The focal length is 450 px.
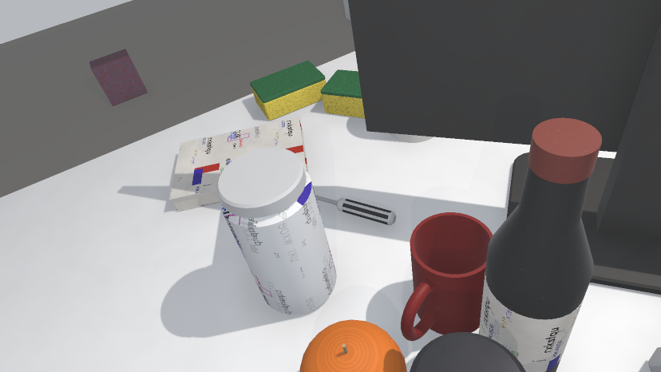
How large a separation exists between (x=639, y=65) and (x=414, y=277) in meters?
0.24

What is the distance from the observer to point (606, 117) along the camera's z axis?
14.84 inches

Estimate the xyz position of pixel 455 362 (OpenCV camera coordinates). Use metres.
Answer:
(0.070, 0.100, 0.254)

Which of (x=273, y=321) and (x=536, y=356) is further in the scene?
(x=273, y=321)

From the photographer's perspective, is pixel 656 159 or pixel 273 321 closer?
pixel 656 159

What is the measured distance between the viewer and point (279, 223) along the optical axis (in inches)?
13.57

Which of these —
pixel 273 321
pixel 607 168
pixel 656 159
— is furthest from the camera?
pixel 607 168

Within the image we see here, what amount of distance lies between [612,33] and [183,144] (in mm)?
522

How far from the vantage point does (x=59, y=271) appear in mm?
532

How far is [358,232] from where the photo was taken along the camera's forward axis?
0.50 meters

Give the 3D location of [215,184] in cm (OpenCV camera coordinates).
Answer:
(-14.4, -0.2, 56.2)

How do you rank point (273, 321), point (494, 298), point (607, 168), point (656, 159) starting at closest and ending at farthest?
point (494, 298) → point (656, 159) → point (273, 321) → point (607, 168)

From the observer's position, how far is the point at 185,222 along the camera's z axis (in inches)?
21.86

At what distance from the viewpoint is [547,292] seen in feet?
0.83

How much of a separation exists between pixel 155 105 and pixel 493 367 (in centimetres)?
277.3

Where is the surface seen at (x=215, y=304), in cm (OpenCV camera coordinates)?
(-11.7, 12.0, 46.0)

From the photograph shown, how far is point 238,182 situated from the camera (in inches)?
13.95

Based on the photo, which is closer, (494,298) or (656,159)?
(494,298)

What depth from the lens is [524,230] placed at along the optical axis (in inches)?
9.75

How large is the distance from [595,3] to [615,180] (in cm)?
15.4

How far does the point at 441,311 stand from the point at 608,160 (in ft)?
0.93

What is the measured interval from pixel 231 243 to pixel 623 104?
1.333ft

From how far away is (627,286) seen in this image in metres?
0.39
